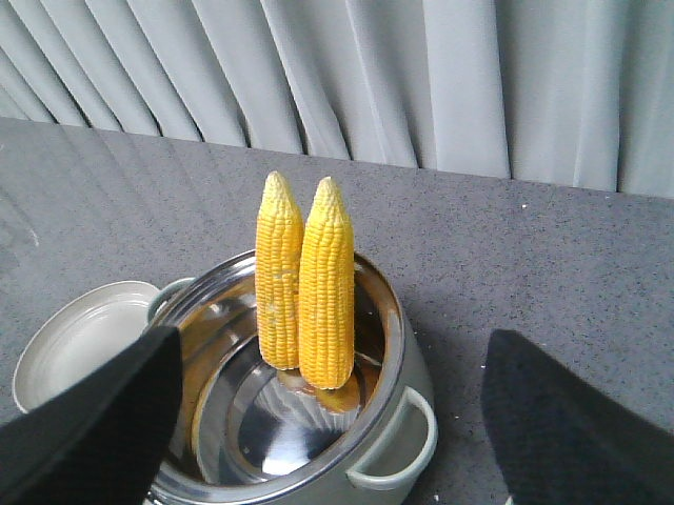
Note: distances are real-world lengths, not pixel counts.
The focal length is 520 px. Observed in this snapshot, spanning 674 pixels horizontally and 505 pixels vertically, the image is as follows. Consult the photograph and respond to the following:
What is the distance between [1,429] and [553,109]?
63.8 centimetres

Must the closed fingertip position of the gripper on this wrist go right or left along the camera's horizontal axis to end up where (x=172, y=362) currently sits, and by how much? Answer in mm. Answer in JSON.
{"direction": "left", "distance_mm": 34}

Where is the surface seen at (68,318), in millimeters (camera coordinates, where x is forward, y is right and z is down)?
(695, -354, 108)

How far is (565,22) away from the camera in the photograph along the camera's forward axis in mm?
536

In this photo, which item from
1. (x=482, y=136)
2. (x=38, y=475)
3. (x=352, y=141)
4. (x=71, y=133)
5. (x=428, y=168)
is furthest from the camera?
(x=71, y=133)

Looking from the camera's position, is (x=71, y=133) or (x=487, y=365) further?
(x=71, y=133)

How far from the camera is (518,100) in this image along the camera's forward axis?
2.027ft

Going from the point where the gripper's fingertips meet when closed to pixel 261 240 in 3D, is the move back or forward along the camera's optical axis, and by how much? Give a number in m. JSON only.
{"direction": "forward", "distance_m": 0.320}

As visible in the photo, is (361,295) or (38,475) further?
(361,295)

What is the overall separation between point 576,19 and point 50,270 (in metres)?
0.797

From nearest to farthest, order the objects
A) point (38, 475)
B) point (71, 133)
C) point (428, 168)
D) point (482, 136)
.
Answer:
point (38, 475), point (482, 136), point (428, 168), point (71, 133)

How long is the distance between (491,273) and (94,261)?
0.591 meters

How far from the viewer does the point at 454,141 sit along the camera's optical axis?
685 millimetres

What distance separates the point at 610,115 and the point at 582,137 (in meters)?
0.041

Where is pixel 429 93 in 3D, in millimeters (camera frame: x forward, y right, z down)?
(670, 118, -185)

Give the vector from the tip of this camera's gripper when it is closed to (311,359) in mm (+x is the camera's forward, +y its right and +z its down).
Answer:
(315, -22, 72)

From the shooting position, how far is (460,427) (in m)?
0.463

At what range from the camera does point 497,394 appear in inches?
4.32

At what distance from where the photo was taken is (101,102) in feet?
3.623

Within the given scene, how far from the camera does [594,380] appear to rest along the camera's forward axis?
0.464 m

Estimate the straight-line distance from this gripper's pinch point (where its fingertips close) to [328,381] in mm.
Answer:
332

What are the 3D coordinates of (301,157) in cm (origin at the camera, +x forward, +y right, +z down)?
(87.0, -5.9, -13.4)

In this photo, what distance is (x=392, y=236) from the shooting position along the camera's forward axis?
0.669 meters

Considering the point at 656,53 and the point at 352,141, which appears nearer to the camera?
the point at 656,53

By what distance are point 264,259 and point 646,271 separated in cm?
38.4

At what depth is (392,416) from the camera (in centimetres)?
35.1

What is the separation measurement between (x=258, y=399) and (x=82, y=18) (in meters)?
0.793
